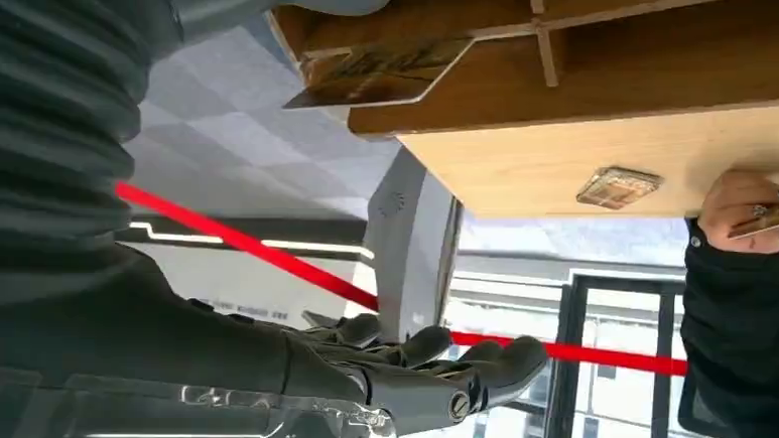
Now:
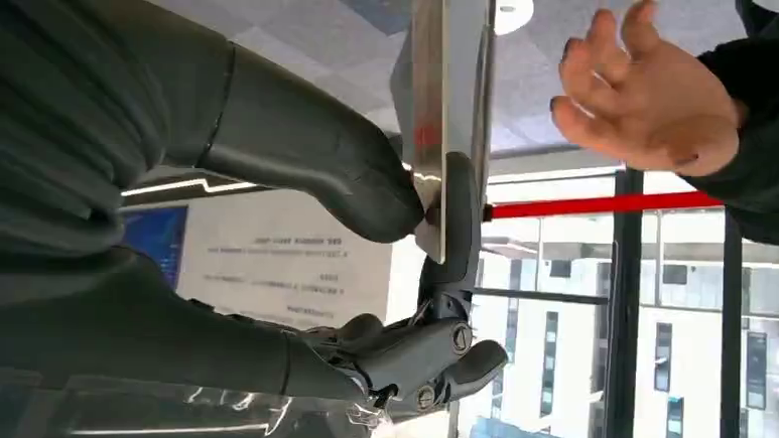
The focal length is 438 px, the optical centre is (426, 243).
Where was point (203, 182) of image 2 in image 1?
[147, 227]
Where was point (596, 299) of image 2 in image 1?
[532, 408]
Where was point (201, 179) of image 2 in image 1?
[146, 223]
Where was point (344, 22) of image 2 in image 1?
[329, 125]
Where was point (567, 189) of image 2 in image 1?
[516, 293]
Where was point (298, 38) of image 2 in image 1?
[281, 128]
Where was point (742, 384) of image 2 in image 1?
out of view
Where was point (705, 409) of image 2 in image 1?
out of view
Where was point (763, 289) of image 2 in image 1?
hidden
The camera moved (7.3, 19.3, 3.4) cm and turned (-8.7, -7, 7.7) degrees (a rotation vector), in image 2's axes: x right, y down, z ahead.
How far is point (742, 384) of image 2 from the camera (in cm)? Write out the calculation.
Match in image 1: out of view, so can't triangulate
Depth by eye ≈ 299.2 cm
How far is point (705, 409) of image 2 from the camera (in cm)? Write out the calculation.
Match in image 1: out of view, so can't triangulate
Depth by eye ≈ 308.1 cm
